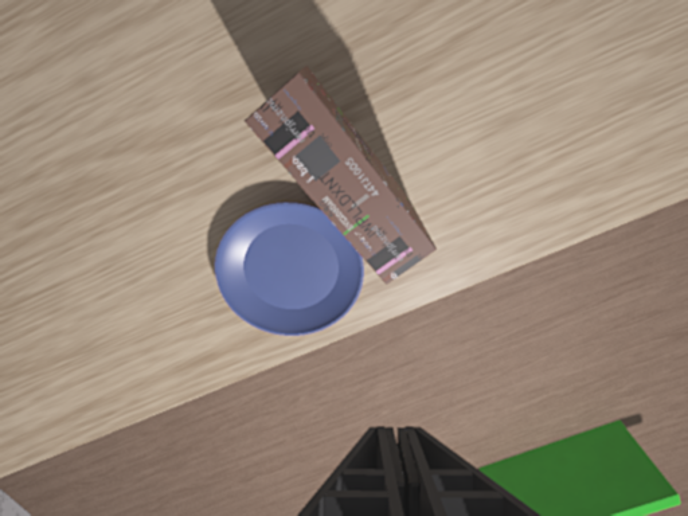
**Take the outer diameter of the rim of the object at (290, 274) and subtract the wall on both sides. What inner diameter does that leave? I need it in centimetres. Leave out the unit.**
15.3

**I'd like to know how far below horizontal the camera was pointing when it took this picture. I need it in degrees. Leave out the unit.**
65

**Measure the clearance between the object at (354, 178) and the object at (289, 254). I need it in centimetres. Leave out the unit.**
1.7

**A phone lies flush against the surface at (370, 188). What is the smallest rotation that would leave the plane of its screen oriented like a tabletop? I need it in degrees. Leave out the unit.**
0

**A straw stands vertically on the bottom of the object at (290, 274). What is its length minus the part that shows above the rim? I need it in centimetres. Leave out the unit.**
1.4

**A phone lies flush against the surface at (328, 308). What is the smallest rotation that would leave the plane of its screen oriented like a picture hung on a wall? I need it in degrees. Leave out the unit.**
63

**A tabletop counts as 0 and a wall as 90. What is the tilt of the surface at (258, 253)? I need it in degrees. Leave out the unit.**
0

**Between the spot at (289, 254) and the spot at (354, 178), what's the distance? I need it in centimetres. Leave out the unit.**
18.1

